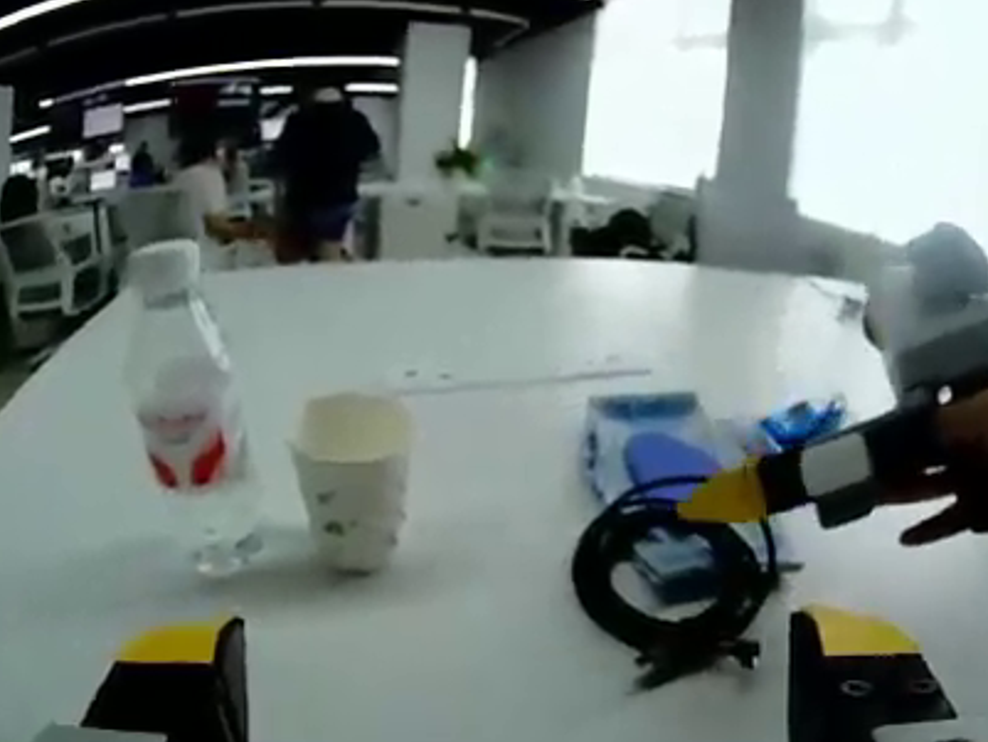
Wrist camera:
Judging by eye, the paper cup is 28.1 cm from the camera.
Measured across, the paper cup comes to 5.2 cm.
A ruler laid along the paper cup would read about 9.6 cm.
